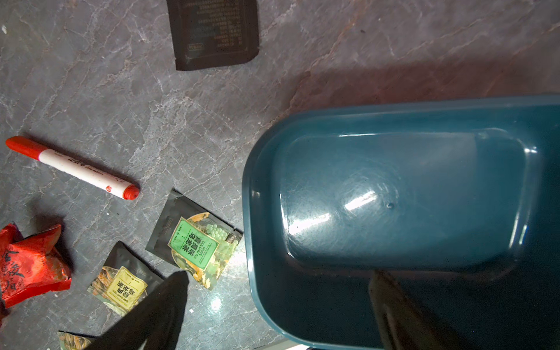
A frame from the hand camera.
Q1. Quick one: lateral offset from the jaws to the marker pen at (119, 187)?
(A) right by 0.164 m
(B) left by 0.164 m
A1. (B)

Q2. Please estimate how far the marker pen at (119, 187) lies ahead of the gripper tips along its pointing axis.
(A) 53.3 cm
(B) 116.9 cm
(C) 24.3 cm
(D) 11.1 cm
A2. (D)

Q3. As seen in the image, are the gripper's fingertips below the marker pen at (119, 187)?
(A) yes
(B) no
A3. (A)

